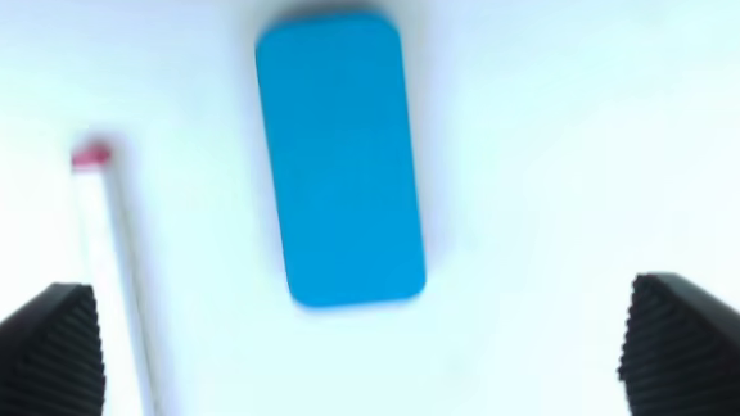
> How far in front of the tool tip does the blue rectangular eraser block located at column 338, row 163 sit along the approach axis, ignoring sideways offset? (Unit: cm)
13.4 cm
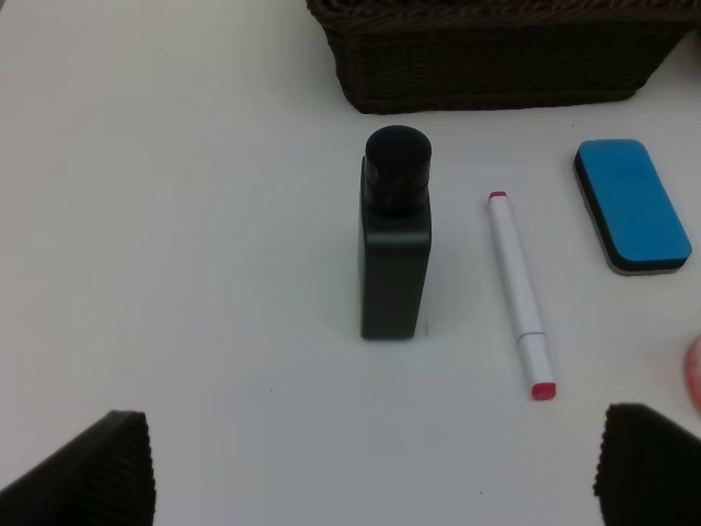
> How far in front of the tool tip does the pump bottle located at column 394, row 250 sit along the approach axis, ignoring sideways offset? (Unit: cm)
20.7 cm
